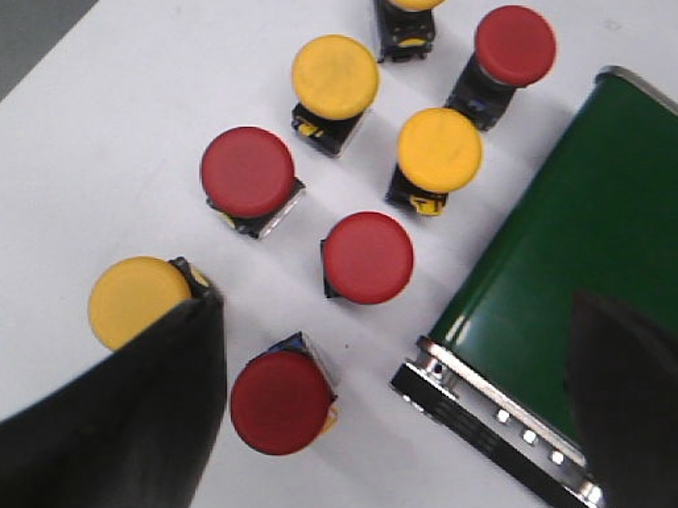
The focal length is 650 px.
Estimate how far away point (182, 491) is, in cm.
9.9
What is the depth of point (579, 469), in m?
0.279
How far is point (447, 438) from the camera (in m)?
0.331
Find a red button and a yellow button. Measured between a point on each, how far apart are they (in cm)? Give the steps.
Red button: at (367, 251), depth ≈ 26.7 cm
Yellow button: at (335, 70), depth ≈ 28.2 cm
Difference in the image plane ≈ 7.9 cm
Depth difference = 28.2 − 26.7 = 1.5 cm
Straight-line distance = √(difference in the image plane² + depth difference²) = √(7.9² + 1.5²) = 8.0 cm
